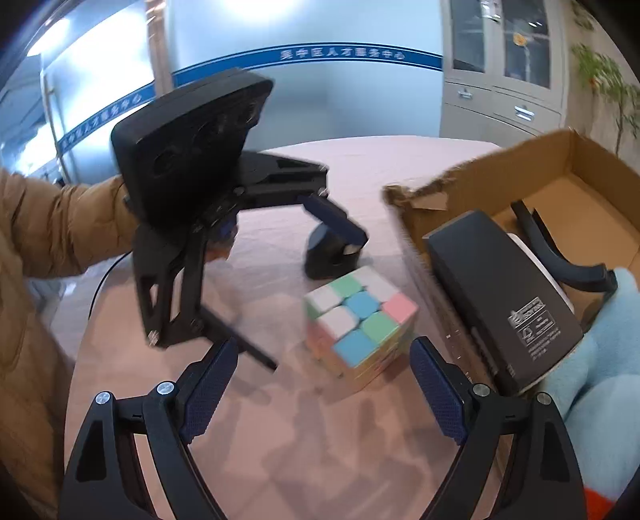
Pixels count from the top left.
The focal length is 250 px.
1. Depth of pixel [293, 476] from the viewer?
Roughly 11.5 cm
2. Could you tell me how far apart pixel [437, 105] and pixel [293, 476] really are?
Roughly 176.6 cm
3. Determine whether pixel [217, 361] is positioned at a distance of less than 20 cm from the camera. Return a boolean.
True
